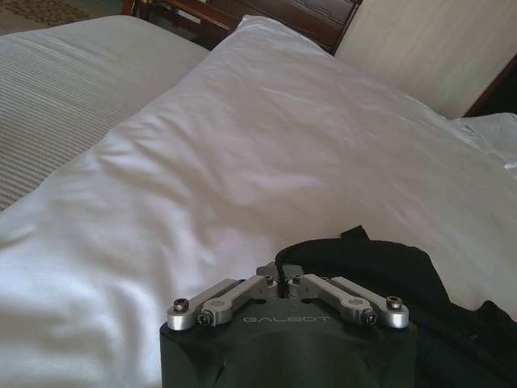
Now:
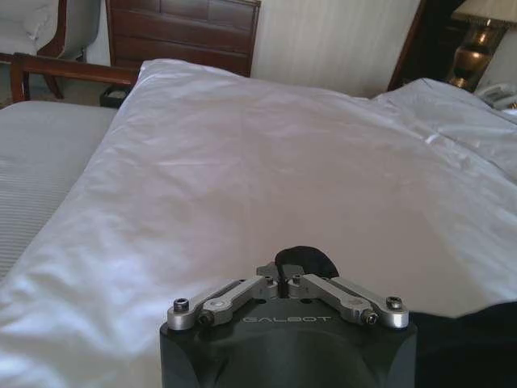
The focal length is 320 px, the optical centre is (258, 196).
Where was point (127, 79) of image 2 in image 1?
[227, 25]
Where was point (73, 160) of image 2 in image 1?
[165, 75]
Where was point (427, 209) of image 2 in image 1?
[499, 215]
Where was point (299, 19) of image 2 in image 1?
[392, 29]
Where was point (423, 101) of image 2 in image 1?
[506, 133]
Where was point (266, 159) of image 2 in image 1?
[354, 121]
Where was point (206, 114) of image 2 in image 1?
[302, 69]
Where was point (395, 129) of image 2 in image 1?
[472, 147]
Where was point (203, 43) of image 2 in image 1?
[294, 23]
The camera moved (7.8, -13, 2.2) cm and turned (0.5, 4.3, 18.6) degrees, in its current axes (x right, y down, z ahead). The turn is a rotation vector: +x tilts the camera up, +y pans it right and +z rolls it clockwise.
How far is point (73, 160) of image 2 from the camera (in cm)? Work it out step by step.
In image 1: (165, 75)
Lens distortion: small
Without the rotation = (165, 75) rotated by (-0.5, -4.3, -18.6) degrees = (104, 115)
Parallax in y = 115 − 160 = -45 px
Pixels from centre = 115 − 196 = -81 px
Depth = (focal length × move down − pixels from centre × move ahead) ÷ parallax = (320 × (-13) − (-81) × 2.2) ÷ (-45) = (-4160 − (-178.2)) ÷ (-45) = -3981.8 ÷ (-45) = 88.5 cm
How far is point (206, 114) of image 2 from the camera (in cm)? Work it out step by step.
In image 1: (302, 69)
Lens distortion: small
Without the rotation = (302, 69) rotated by (-0.5, -4.3, -18.6) degrees = (236, 69)
Parallax in y = 69 − 114 = -45 px
Pixels from centre = 69 − 196 = -127 px
Depth = (focal length × move down − pixels from centre × move ahead) ÷ parallax = (320 × (-13) − (-127) × 2.2) ÷ (-45) = (-4160 − (-279.4)) ÷ (-45) = -3880.6 ÷ (-45) = 86.2 cm
